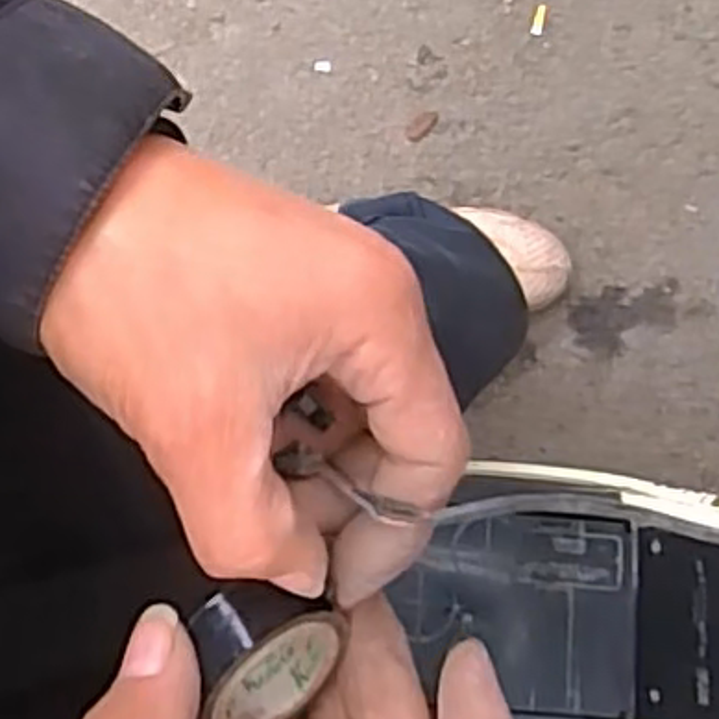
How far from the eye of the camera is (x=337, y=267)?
0.812ft

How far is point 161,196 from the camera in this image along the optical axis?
0.804 feet

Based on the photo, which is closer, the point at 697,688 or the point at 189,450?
the point at 189,450

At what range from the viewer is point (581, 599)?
0.93 metres

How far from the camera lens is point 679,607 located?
2.886ft

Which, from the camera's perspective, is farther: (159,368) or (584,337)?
(584,337)

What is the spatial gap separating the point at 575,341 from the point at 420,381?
0.99m

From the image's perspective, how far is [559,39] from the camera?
1.27 meters

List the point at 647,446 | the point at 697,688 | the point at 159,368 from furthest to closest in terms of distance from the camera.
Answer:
the point at 647,446 > the point at 697,688 > the point at 159,368

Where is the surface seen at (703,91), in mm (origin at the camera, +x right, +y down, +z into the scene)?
(415, -324, 1265)

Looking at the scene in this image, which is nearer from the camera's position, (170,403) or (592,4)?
(170,403)

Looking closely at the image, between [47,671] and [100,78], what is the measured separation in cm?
20.2

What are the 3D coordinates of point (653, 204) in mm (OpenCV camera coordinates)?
(344, -183, 1242)

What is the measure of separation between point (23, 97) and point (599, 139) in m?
1.10

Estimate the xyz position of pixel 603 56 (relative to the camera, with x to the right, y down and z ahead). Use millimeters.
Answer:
(297, -369, 1267)

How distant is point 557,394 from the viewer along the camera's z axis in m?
1.21

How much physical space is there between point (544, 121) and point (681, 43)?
0.20m

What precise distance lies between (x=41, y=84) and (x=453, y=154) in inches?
41.16

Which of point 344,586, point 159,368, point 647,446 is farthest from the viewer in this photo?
point 647,446

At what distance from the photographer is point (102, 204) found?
0.24m

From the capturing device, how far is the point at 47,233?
234 millimetres

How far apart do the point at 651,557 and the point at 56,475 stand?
64.9cm

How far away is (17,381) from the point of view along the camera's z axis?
371 millimetres
